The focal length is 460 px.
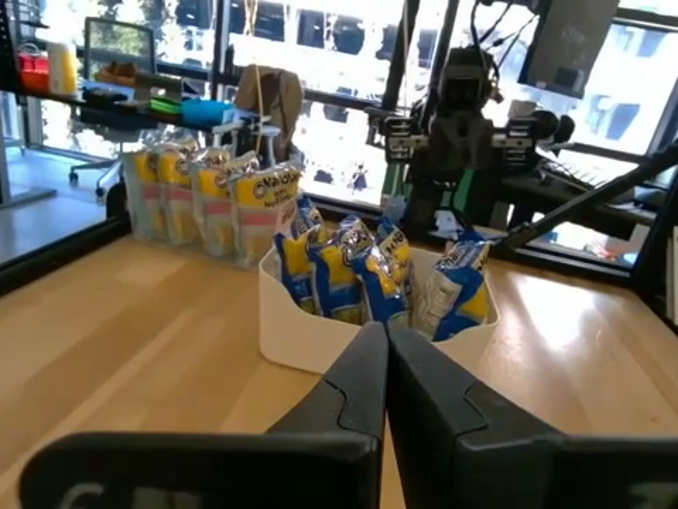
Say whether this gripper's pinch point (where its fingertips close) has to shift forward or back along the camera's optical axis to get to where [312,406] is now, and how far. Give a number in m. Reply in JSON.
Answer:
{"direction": "back", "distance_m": 0.044}

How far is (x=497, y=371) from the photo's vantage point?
44.0cm

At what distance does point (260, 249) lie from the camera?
54.5cm

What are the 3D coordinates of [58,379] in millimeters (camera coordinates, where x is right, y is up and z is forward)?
(-204, -91, 328)

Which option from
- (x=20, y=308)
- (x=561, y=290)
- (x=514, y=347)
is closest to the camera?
(x=20, y=308)

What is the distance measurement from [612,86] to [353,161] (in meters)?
1.947

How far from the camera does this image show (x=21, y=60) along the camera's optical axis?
208.9cm

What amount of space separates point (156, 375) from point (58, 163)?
406.2cm

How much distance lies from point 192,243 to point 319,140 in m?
3.107

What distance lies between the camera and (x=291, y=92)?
9.710 feet

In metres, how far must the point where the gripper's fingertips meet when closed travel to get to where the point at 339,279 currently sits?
0.251

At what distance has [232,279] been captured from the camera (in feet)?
1.713

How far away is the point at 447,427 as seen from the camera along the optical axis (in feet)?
0.199

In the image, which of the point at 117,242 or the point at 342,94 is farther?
the point at 342,94

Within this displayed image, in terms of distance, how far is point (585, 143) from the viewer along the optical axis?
11.285 ft

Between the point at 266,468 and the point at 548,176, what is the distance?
3.986ft

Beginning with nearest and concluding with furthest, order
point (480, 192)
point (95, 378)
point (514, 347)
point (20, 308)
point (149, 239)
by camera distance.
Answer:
point (95, 378) → point (20, 308) → point (514, 347) → point (149, 239) → point (480, 192)

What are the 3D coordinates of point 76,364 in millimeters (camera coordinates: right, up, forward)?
(-200, -84, 346)

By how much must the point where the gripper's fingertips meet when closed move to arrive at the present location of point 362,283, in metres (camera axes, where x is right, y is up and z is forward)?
(0.008, -0.002, 0.247)

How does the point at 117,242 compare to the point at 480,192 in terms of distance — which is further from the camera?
the point at 480,192

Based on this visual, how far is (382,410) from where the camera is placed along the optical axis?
65 mm

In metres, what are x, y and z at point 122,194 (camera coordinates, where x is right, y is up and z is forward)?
(-0.285, 0.079, 0.598)

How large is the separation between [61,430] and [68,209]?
123.62 inches

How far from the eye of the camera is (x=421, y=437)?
72 mm

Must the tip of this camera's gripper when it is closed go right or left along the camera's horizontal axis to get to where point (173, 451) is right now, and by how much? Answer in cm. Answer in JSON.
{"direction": "left", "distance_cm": 2.3}

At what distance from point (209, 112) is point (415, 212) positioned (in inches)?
66.07

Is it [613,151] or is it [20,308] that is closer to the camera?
[20,308]
